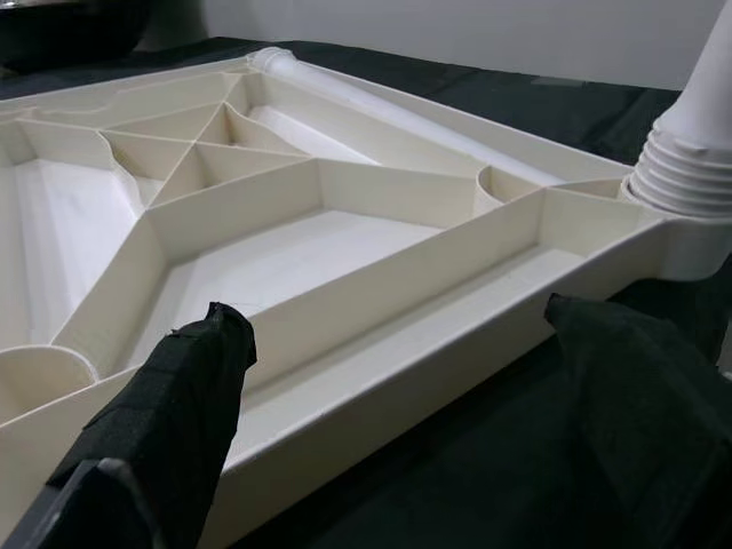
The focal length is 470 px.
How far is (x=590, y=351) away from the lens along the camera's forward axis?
0.280 feet

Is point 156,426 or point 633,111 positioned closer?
point 156,426

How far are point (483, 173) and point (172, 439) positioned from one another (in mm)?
223

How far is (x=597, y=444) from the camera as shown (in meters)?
0.083

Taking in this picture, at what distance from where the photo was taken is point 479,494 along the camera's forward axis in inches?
5.37

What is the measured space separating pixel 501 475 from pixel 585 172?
18.5cm

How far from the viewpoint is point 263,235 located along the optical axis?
267 millimetres

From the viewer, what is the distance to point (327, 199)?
290mm

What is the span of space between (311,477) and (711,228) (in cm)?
20.3

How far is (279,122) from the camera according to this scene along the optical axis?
16.49 inches

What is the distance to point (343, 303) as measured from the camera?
181 millimetres

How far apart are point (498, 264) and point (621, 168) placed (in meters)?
0.087

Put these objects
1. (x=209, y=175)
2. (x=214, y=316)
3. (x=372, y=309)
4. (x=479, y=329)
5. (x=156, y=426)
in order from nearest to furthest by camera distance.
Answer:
(x=156, y=426) → (x=214, y=316) → (x=479, y=329) → (x=372, y=309) → (x=209, y=175)

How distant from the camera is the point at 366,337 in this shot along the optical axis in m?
0.193

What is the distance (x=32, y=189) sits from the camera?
1.031 feet

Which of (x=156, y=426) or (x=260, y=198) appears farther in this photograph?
(x=260, y=198)

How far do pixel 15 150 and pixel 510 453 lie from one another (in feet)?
1.382

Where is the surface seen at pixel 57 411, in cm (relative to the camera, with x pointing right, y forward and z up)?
(-8.8, 13.0, -3.9)

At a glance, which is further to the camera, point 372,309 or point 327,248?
point 327,248

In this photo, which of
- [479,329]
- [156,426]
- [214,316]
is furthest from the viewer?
[479,329]

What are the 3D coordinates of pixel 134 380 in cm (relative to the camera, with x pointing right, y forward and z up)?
(-3.5, 7.0, -1.6)

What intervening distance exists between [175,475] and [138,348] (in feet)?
0.463

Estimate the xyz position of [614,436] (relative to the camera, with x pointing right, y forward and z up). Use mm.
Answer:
(41, 77, -27)
